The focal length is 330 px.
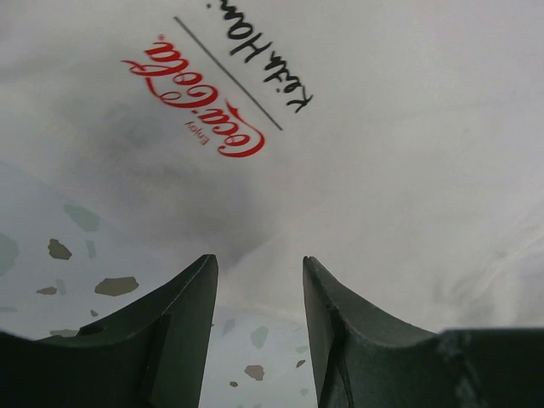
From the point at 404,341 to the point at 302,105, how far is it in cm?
11.4

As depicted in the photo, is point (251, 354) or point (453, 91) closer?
point (453, 91)

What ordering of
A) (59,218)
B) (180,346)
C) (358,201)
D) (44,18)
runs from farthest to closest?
1. (358,201)
2. (59,218)
3. (44,18)
4. (180,346)

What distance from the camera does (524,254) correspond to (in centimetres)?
24.2

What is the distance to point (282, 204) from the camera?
0.172 meters

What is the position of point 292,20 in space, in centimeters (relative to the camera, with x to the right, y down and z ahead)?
(0.6, -7.4, 13.2)

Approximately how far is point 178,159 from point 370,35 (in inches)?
3.91

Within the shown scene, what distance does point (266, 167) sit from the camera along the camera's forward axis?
16.0 centimetres

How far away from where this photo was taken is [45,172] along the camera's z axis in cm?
13.7

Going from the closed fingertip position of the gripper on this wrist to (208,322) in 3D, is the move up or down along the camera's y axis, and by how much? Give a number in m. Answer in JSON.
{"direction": "down", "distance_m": 0.020}

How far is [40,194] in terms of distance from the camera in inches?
5.54

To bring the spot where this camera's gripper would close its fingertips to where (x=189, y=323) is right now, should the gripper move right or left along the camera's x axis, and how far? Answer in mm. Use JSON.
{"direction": "left", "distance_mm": 18}

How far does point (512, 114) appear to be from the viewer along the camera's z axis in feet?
0.588

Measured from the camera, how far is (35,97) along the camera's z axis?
0.404ft

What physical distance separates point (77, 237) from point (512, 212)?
25.7 centimetres

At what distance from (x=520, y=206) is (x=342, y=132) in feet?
0.474

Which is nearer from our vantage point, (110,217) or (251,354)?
(110,217)

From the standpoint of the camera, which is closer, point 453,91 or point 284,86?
point 284,86

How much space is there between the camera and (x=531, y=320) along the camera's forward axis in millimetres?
288

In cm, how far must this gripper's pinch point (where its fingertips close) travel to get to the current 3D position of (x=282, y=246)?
3.8

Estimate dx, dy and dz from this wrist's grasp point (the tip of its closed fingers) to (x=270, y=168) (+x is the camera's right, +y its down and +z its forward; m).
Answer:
(0.005, -0.043, 0.012)

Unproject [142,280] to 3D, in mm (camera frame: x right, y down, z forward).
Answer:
(-71, 39, 174)

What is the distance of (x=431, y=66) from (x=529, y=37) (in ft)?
0.175

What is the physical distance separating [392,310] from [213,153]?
0.172 m

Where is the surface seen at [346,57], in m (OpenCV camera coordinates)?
(0.030, -0.065, 0.144)

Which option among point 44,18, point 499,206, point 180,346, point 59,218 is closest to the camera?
point 180,346

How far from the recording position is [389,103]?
159 millimetres
